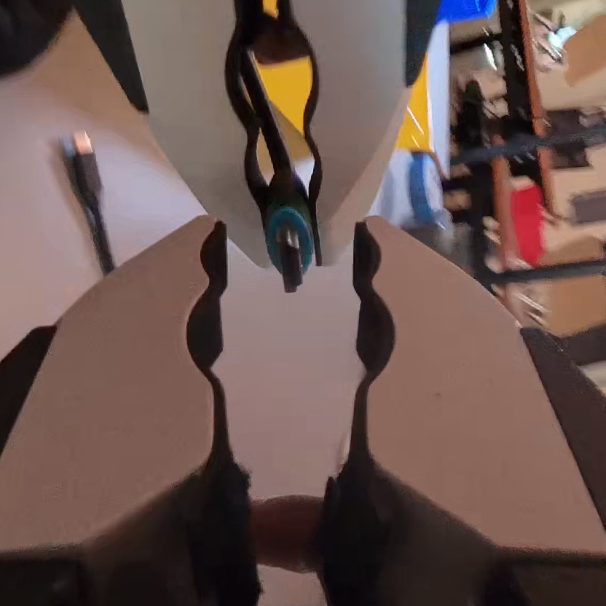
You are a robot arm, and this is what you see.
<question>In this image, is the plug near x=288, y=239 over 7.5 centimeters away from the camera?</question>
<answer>Yes.</answer>
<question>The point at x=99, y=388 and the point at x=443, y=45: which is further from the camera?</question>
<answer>The point at x=443, y=45.</answer>
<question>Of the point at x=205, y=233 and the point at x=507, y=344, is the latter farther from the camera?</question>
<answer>No.</answer>
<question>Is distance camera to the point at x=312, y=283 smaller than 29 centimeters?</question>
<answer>No.</answer>
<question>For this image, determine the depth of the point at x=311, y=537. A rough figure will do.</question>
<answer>36 centimeters.</answer>
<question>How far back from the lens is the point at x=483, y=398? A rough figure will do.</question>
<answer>8 centimeters.</answer>
